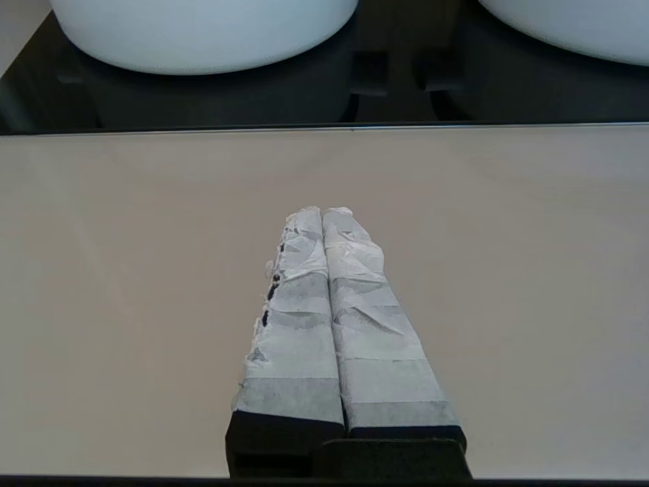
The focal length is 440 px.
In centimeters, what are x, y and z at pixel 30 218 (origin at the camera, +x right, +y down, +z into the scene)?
(-20.6, -1.7, 29.0)

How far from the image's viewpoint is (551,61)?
42.0 cm

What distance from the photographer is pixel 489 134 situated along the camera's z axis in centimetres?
35.8

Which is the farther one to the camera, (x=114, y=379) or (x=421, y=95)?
(x=421, y=95)

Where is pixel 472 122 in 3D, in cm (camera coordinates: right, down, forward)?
(11.8, -9.7, 36.4)

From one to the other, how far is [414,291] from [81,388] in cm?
19.2

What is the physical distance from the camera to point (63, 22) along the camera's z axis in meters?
0.395

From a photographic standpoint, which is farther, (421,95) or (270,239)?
(421,95)

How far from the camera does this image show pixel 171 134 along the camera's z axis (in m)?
0.348

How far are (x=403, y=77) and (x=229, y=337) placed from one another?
282 millimetres

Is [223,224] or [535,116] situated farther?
[535,116]

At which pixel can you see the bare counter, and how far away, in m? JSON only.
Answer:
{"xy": [55, 304], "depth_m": 0.250}

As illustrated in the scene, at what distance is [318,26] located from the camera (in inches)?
15.96

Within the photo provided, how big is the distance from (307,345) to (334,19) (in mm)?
403

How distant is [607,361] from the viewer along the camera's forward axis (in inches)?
9.59

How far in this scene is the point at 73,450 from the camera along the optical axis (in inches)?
7.90

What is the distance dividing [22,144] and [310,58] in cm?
26.3

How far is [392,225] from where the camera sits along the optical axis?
0.295m
